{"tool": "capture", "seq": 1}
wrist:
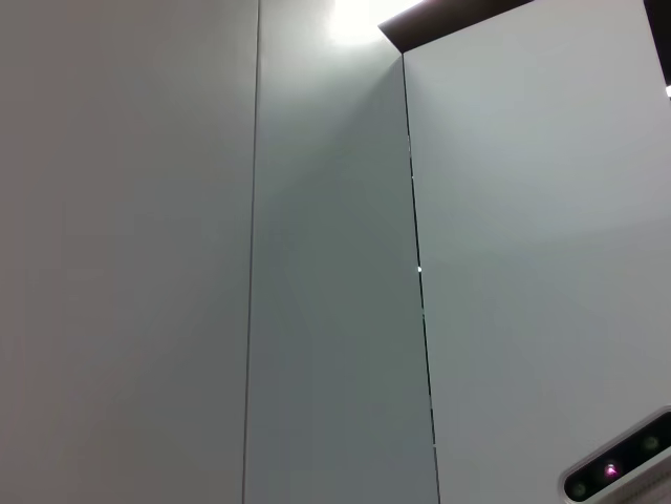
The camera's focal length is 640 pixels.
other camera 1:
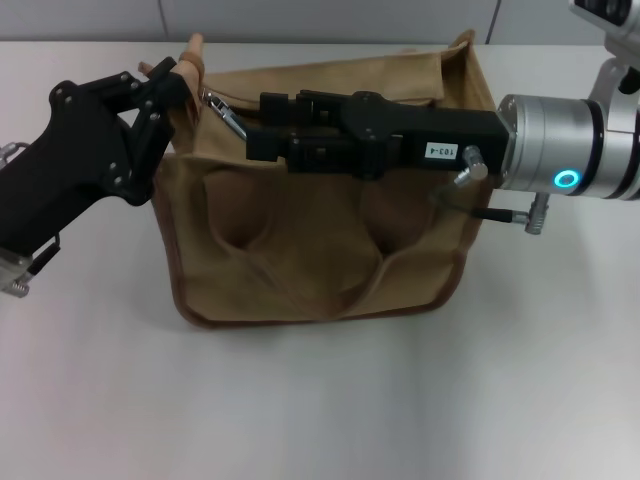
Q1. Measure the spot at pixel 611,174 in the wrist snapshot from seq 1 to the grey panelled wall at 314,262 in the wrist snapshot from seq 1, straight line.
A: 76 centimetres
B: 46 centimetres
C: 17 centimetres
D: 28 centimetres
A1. B

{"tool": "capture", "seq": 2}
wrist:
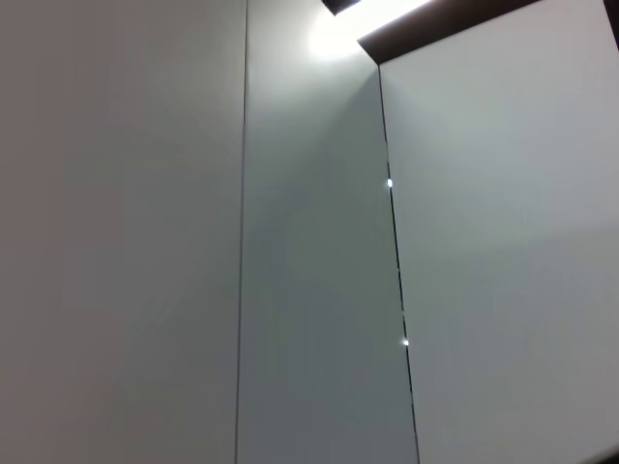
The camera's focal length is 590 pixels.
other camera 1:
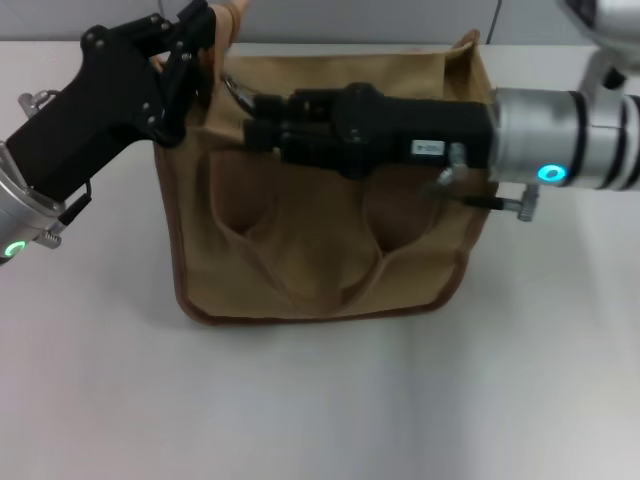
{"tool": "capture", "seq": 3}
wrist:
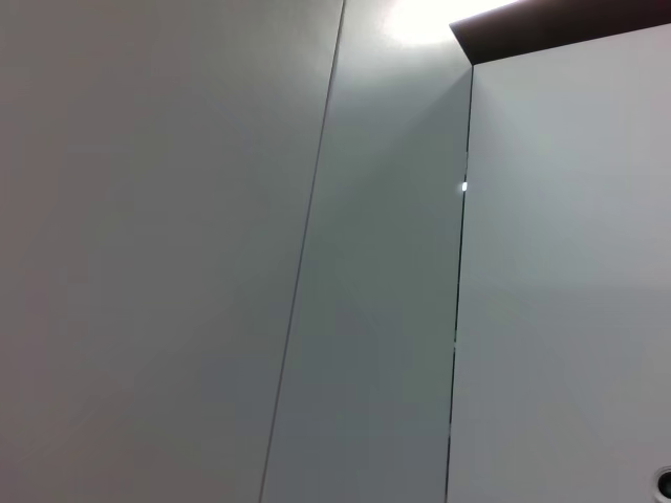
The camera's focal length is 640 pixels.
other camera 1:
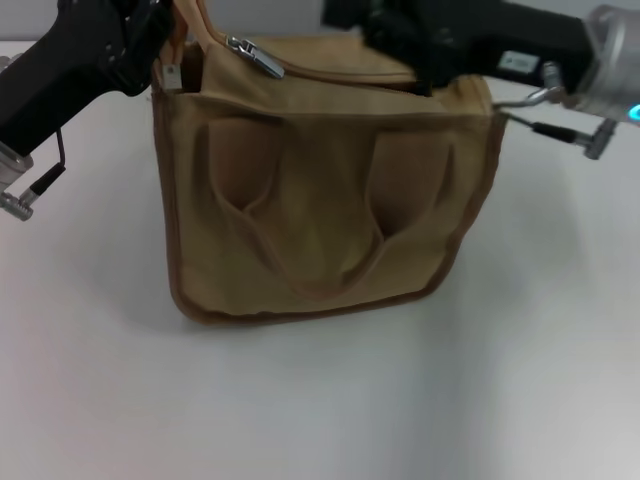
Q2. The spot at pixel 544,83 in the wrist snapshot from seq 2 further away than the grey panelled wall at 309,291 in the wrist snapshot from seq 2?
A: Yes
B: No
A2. A

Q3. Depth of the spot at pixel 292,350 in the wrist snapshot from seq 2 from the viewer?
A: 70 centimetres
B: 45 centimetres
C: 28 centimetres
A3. A

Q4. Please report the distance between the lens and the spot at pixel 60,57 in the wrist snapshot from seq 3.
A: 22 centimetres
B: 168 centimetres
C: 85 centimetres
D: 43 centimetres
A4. D

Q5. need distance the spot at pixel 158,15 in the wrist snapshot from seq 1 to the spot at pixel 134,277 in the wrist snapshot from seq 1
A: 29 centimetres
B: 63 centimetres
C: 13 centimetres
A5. A

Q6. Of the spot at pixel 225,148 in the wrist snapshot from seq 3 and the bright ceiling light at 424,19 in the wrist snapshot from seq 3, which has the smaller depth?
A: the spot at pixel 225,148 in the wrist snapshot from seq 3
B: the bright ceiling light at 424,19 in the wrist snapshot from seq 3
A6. A

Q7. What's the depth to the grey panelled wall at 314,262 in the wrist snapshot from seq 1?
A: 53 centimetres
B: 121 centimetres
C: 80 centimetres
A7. C

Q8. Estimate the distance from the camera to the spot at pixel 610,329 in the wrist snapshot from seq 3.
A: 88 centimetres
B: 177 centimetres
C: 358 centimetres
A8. A

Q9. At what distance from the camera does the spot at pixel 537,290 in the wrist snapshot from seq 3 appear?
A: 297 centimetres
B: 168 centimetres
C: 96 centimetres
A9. C

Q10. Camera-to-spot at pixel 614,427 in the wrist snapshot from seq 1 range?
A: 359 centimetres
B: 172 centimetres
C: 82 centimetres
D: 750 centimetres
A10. C

